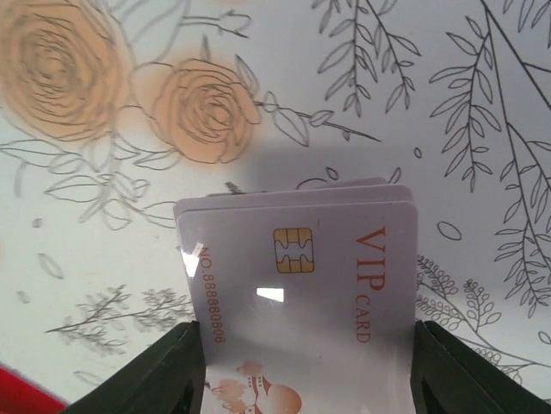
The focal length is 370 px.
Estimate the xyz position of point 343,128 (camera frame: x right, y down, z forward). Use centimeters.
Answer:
(1.8, -2.0, 9.4)

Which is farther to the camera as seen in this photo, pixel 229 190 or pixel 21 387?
pixel 21 387

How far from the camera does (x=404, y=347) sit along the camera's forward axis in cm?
9.4

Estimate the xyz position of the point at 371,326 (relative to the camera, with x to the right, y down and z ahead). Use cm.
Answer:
(2.5, 3.0, 9.2)

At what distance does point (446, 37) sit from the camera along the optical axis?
3.26 inches

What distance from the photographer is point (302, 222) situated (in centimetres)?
8.5

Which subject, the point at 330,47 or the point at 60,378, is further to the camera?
the point at 60,378

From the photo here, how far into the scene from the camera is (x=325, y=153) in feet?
0.32

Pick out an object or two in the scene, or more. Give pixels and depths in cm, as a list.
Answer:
- desk (540, 103): 8.4 cm
- pale VIP card (299, 259): 8.8 cm

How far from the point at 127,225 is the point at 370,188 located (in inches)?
2.87

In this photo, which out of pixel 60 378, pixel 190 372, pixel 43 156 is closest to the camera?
pixel 190 372

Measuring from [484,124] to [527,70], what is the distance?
1.5 cm

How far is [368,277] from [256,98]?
0.05 m

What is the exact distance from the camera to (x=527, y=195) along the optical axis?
9.1 centimetres

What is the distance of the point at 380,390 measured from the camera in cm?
9.9

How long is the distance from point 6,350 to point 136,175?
89 mm

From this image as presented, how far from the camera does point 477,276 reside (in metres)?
0.10

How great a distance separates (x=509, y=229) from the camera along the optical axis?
0.10m
